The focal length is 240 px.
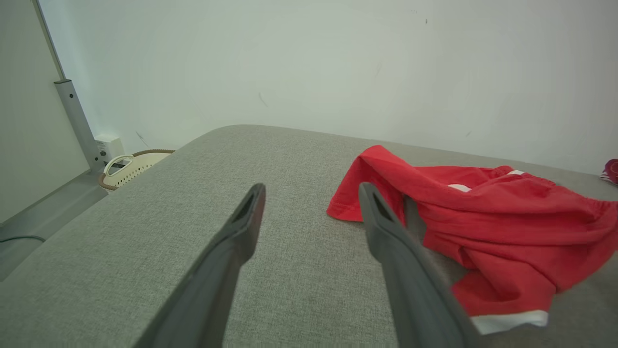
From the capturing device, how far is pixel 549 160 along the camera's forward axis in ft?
1.870

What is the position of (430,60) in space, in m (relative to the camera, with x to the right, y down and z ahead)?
(0.281, -0.284, 0.527)

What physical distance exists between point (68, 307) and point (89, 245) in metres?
0.065

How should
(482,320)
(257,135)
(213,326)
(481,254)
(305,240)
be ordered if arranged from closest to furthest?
(213,326), (482,320), (481,254), (305,240), (257,135)

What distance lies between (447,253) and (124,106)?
38.12 inches

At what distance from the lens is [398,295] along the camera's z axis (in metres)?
0.068

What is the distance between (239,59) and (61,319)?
62.3 cm

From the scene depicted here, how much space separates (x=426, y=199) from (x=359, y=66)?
47.2 centimetres

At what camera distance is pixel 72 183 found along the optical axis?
2.372 feet

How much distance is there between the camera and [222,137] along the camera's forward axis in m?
0.440

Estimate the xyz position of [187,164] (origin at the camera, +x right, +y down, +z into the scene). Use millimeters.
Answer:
(-184, -29, 349)

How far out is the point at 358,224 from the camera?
24.6 cm

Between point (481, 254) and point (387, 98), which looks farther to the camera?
point (387, 98)

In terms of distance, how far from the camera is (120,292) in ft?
0.608

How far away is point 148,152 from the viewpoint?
74.5cm

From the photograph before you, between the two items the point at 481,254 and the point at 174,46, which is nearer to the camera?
the point at 481,254

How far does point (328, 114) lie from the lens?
63.2 cm
